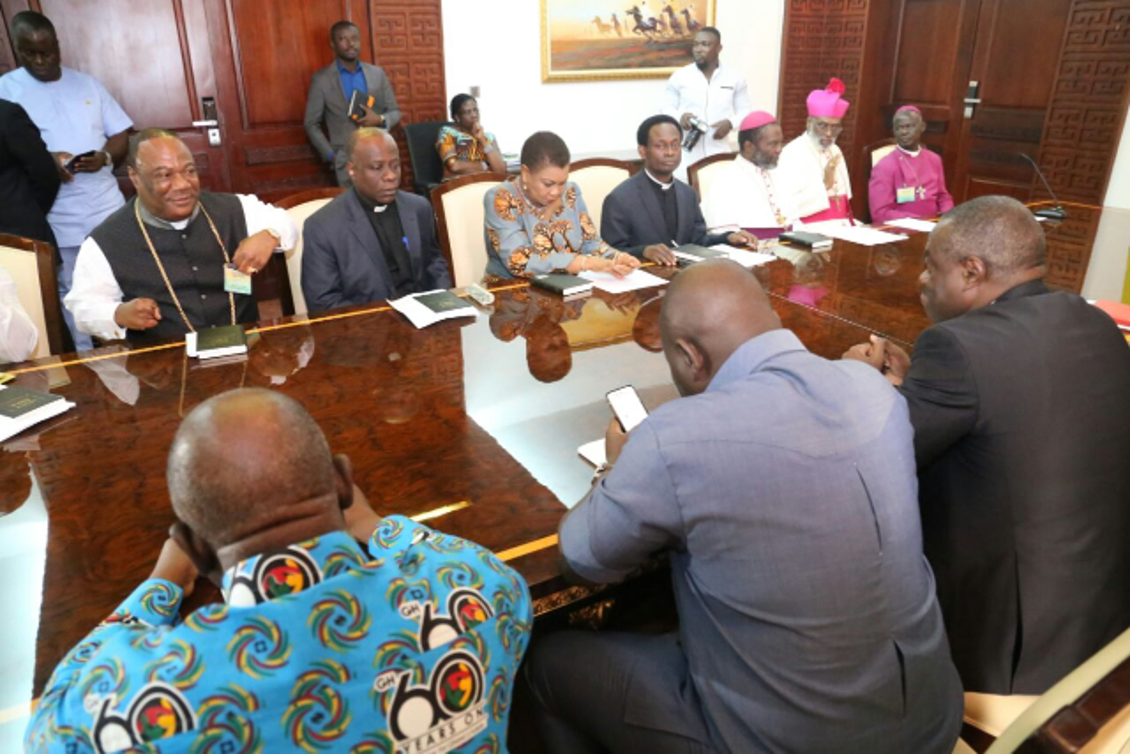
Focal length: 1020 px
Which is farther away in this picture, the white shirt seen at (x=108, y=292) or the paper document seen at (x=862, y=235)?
the paper document
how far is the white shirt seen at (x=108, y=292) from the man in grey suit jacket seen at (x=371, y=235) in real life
82 centimeters
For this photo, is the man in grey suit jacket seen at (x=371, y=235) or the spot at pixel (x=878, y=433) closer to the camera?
the spot at pixel (x=878, y=433)
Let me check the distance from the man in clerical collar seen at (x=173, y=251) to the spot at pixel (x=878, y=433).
223 centimeters
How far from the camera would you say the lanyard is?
305 centimeters
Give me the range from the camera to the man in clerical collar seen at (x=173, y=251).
307 centimeters
